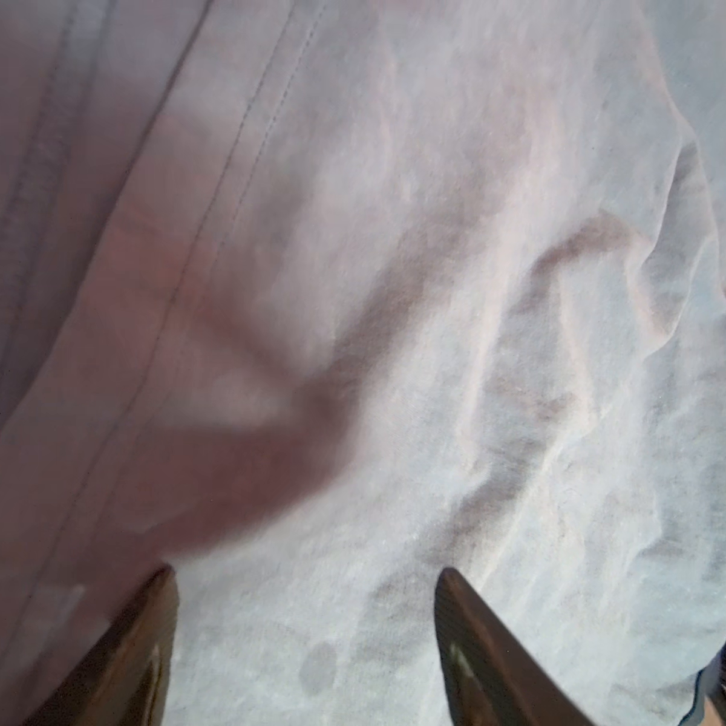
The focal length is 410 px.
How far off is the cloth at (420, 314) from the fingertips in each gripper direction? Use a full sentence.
Using the gripper's own axes, the move from the fingertips to the cloth at (420, 314) is 0.035 m right, 0.045 m up and 0.052 m forward.

